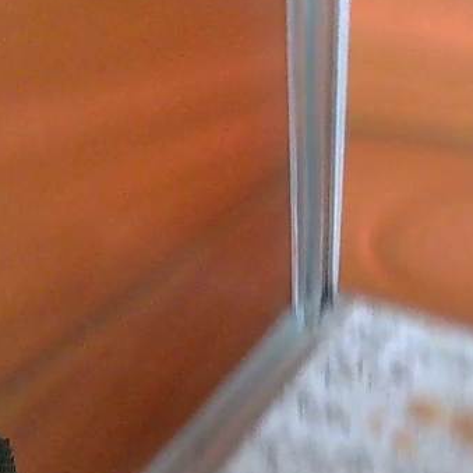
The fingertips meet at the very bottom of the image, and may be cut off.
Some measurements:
Q: How much do the fingers need to go left or right to get in line with the metal corner post at x=314, y=117 (metres)? Roughly is fine. Number only. Use signs: + is right.
A: 0.04
Q: How far must I push the gripper forward so the fingertips line up with the metal corner post at x=314, y=117 (metres)? Roughly is fine. Number only.
A: 0.43
